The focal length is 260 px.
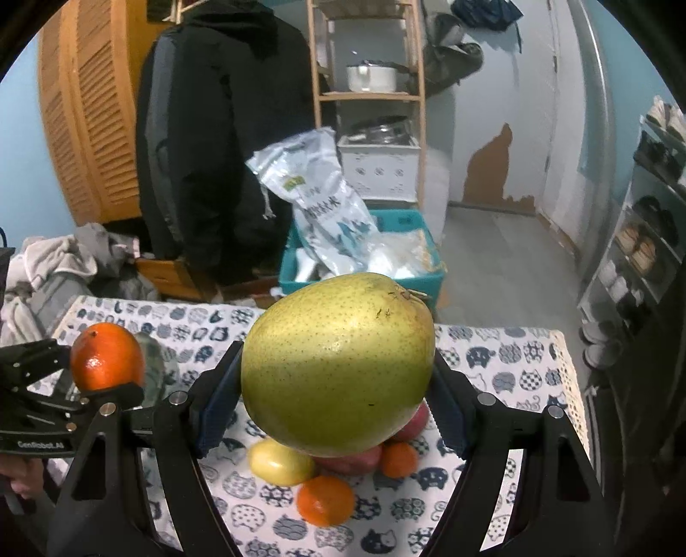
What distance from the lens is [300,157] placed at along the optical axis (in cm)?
55.8

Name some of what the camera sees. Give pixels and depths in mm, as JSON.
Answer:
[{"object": "wooden shelf", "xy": [369, 94], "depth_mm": 585}, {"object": "yellow fruit", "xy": [279, 463], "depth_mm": 228}, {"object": "dark coat", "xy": [223, 142], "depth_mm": 520}, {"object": "green pear", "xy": [339, 364], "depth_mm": 82}]

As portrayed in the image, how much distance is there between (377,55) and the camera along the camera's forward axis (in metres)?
0.693

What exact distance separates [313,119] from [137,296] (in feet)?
3.122

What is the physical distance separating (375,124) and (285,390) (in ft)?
2.790

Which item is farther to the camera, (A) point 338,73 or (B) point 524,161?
(B) point 524,161

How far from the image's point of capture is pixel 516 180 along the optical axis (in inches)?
50.92

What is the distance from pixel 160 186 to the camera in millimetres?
565

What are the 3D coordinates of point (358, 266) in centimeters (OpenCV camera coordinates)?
(5.9, -2.5, 59.1)

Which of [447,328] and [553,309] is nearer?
[447,328]

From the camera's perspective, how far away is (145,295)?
0.926m

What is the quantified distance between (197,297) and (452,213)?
1.434 m

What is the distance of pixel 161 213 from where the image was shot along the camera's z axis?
631mm

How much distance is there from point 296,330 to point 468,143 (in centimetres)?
161.1

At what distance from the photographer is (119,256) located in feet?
2.606

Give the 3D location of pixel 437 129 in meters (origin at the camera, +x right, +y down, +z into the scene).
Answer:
(0.412, -0.575, 0.852)

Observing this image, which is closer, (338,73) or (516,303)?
(338,73)

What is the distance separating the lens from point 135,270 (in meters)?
0.929
